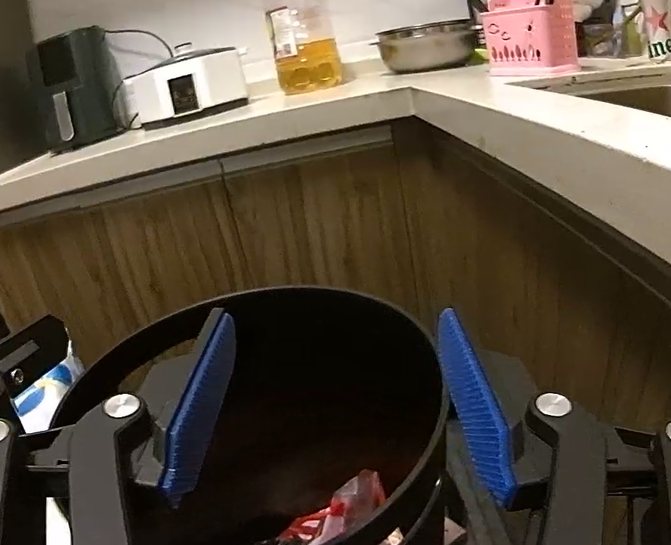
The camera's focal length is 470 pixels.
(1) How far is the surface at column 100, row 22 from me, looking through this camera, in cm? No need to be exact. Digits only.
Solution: 106
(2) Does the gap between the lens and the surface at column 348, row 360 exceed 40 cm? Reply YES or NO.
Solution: NO
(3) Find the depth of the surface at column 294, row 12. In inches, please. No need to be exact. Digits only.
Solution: 36
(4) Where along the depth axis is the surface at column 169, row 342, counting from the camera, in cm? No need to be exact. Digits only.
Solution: 32
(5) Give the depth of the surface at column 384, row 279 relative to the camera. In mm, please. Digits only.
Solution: 859
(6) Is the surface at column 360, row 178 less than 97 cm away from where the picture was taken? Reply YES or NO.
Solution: YES
